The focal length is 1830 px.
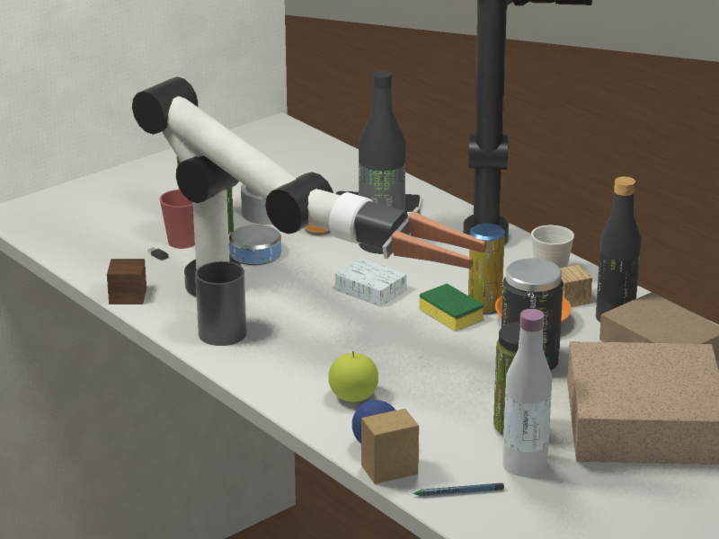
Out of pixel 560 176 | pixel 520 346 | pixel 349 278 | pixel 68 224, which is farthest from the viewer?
pixel 560 176

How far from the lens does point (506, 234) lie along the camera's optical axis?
3013 millimetres

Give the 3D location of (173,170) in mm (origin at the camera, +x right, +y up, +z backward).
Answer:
(-333, 178, -3285)

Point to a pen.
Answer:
[460,490]

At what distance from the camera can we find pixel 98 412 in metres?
3.489

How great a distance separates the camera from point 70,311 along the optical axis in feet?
11.005

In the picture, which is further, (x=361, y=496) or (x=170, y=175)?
(x=170, y=175)

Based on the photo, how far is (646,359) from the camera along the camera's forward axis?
2.563 m

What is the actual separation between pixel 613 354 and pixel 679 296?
2.250 m

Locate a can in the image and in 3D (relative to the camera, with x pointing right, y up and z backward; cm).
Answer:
(255, 244), at (-16.7, 4.0, -295.0)

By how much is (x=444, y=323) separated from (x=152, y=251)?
52.1 cm

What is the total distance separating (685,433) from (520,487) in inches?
9.16

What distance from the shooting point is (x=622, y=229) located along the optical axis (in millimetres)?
2715

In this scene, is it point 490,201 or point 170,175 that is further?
point 170,175

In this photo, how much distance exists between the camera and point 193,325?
9.151 feet

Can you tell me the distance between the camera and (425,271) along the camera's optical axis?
115.82 inches

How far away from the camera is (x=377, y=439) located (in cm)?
238.5

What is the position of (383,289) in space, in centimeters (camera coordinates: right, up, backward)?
(3.7, -3.1, -283.0)

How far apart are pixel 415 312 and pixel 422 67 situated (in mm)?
3452
